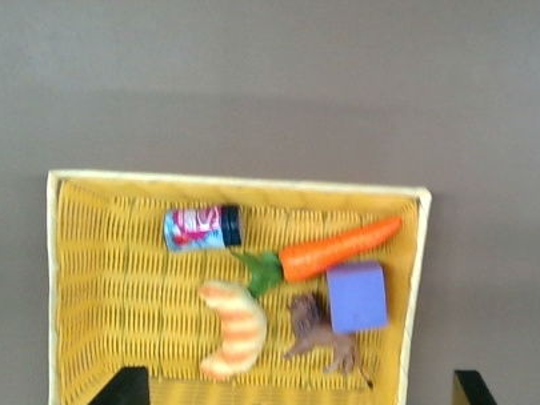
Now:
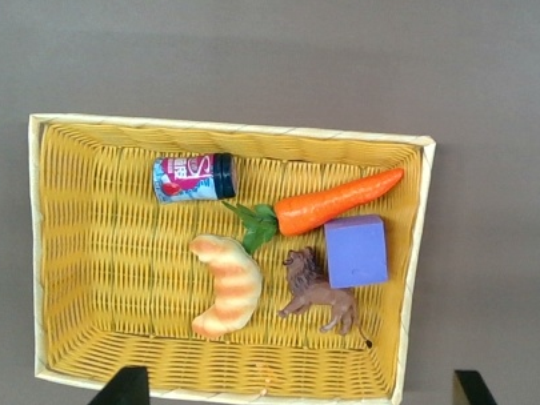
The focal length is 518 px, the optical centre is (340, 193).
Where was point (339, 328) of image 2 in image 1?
[341, 369]
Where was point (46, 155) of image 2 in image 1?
[62, 208]
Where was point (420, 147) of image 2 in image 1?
[417, 198]
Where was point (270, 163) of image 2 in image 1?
[274, 211]
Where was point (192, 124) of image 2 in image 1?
[202, 179]
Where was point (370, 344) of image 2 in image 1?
[370, 384]
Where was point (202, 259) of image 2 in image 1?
[209, 304]
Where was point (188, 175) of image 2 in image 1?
[198, 226]
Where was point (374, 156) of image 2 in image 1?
[373, 206]
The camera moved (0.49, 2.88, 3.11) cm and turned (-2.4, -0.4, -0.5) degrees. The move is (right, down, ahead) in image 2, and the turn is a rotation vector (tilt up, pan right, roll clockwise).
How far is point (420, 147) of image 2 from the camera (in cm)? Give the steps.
Same point in image 1: (417, 198)
Lens distortion: small
With the camera's turn undone = (417, 198) rotated by (2.4, 0.4, 0.5) degrees = (421, 177)
Shift in y = 177 − 147 = 30 px
Pixels from centre = 177 − 193 = -16 px
Depth = (focal length × move down − pixels from centre × move ahead) / shift = (518 × 2.88 − (-16) × 3.11) / 30 = (1491.84 − (-49.76)) / 30 = 1541.6 / 30 = 51.4 cm
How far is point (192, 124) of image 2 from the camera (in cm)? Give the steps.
Same point in image 1: (202, 179)
Lens distortion: small
With the camera's turn undone = (202, 179) rotated by (2.4, 0.4, 0.5) degrees = (206, 156)
Shift in y = 156 − 124 = 32 px
Pixels from centre = 156 − 193 = -37 px
Depth = (focal length × move down − pixels from centre × move ahead) / shift = (518 × 2.88 − (-37) × 3.11) / 32 = (1491.84 − (-115.07)) / 32 = 1606.91 / 32 = 50.2 cm
